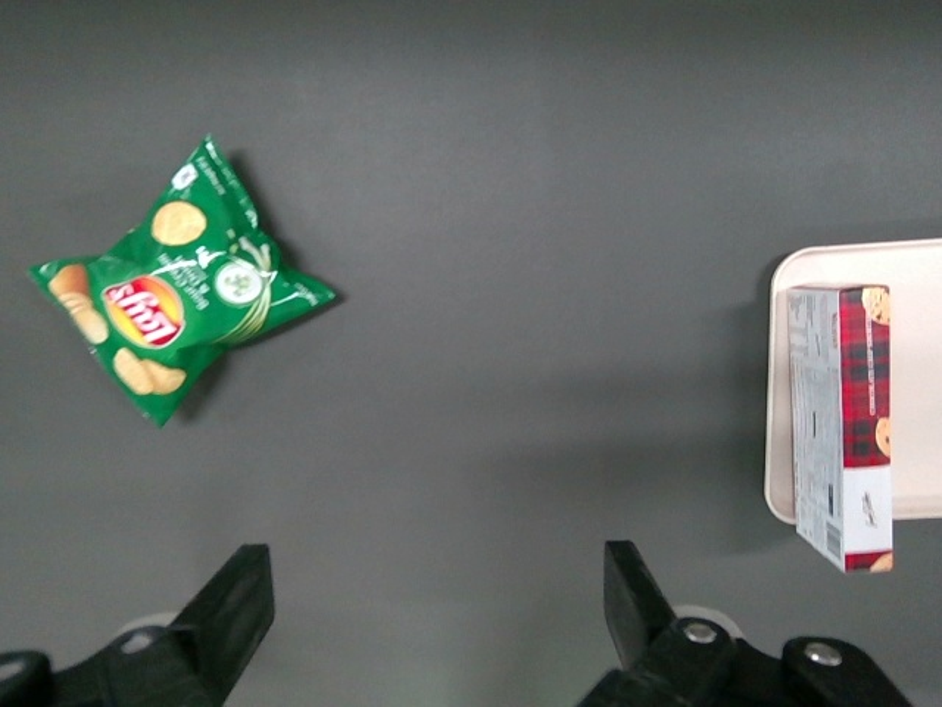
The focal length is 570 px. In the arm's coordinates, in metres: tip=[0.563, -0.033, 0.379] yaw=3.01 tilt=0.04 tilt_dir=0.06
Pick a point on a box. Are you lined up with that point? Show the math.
Box: pixel (839, 323)
Where the gripper would land: (475, 348)
Error right in the image ≈ 0.285 m
Error up in the image ≈ 0.031 m
Image right, in the arm's axes = (cos(yaw), sin(yaw)) = (cos(3.01), sin(3.01)) = (-0.991, 0.131)
Image up, in the arm's axes = (-sin(yaw), cos(yaw)) = (-0.131, -0.991)
Move = error right × image right + error up × image up = 0.285 × (-0.991, 0.131) + 0.031 × (-0.131, -0.991) = (-0.286, 0.007) m
New position = tip + move = (0.563, -0.033) + (-0.286, 0.007) = (0.277, -0.026) m
Length of the move = √((-0.286)² + 0.007²) = 0.286 m
Lined up (within 0.02 m)? 0.286 ≥ 0.02, so no
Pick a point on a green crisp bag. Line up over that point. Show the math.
Green crisp bag: pixel (195, 283)
Where the gripper would land: (475, 348)
Error right in the image ≈ -0.222 m
Error up in the image ≈ 0.064 m
Image right, in the arm's axes = (cos(yaw), sin(yaw)) = (cos(3.01), sin(3.01)) = (-0.991, 0.131)
Image up, in the arm's axes = (-sin(yaw), cos(yaw)) = (-0.131, -0.991)
Move = error right × image right + error up × image up = -0.222 × (-0.991, 0.131) + 0.064 × (-0.131, -0.991) = (0.212, -0.093) m
New position = tip + move = (0.563, -0.033) + (0.212, -0.093) = (0.775, -0.126) m
Length of the move = √(0.212² + (-0.093)²) = 0.232 m
Lined up already (within 0.02 m)? 0.232 ≥ 0.02, so no
